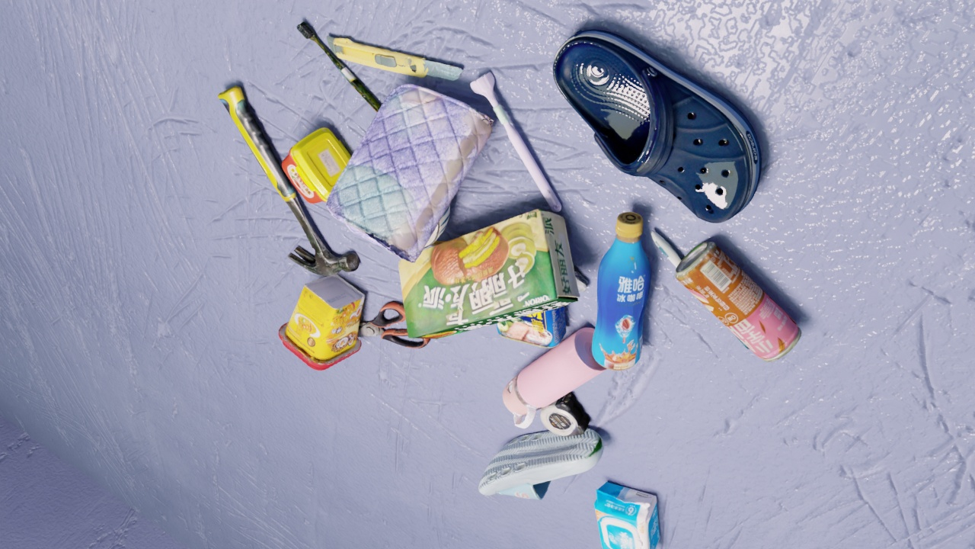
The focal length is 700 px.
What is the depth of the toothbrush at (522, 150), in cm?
83.8
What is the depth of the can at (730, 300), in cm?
79.4
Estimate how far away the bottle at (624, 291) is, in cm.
86.1
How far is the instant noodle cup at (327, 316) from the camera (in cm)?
116.3
